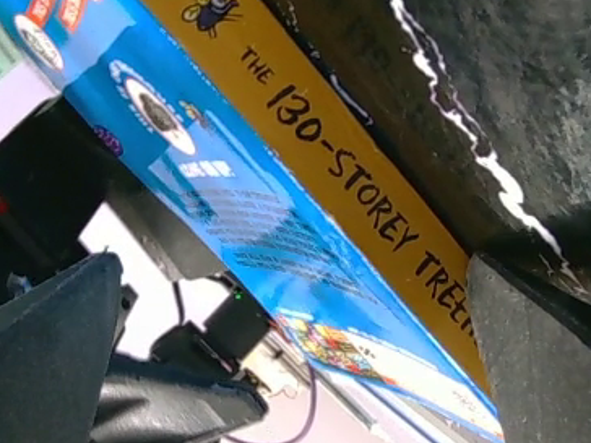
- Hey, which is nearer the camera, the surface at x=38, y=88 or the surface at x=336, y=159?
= surface at x=336, y=159
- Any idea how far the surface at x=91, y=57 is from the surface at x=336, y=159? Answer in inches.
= 3
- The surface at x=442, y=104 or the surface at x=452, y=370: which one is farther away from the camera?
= surface at x=452, y=370
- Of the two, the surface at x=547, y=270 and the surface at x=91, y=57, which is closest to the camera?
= surface at x=547, y=270
